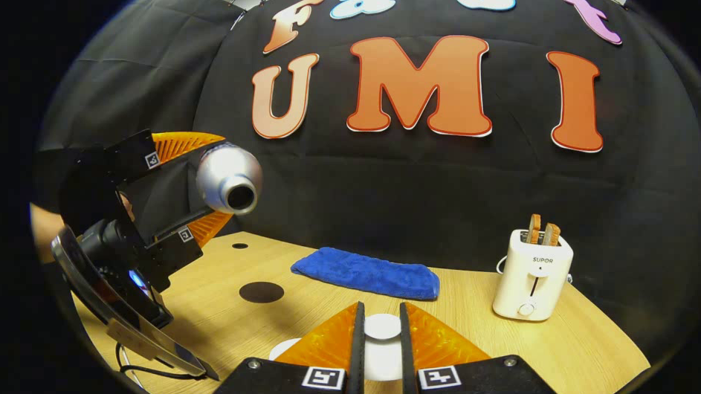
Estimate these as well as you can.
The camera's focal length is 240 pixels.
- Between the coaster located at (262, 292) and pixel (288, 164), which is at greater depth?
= pixel (288, 164)
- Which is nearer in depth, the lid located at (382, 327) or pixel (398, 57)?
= lid located at (382, 327)
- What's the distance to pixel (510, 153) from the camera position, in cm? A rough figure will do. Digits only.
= 43
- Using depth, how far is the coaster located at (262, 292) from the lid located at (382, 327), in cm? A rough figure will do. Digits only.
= 42
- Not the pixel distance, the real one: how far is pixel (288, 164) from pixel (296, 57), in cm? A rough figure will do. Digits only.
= 45
